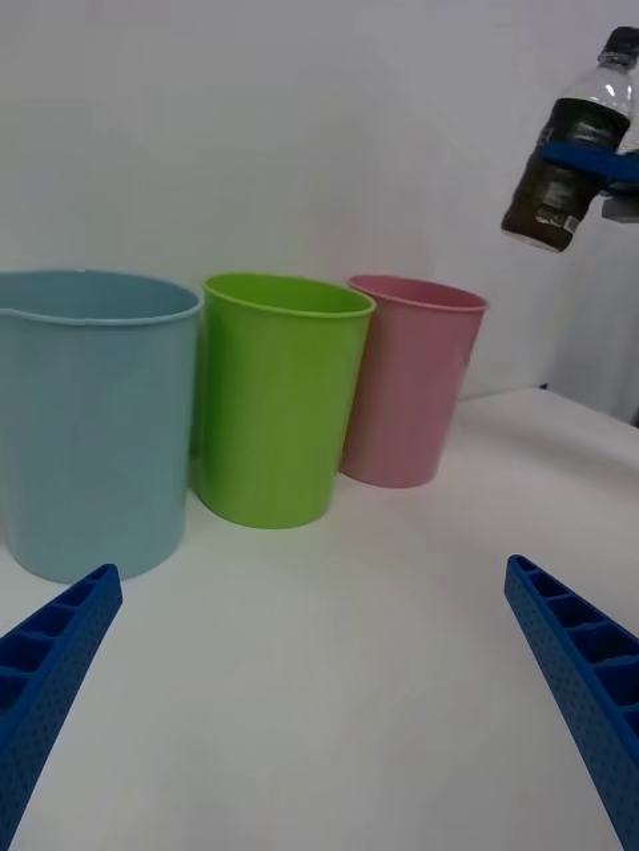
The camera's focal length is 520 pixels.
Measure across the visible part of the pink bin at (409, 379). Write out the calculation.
Real size: about 26.6 cm
Edge pixels: (408, 487), (417, 279)
Size in the image = sqrt((417 - 408)^2 + (487 - 279)^2) = 208 px
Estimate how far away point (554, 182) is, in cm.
41.7
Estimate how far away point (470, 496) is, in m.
0.620
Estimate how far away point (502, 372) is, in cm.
97.5
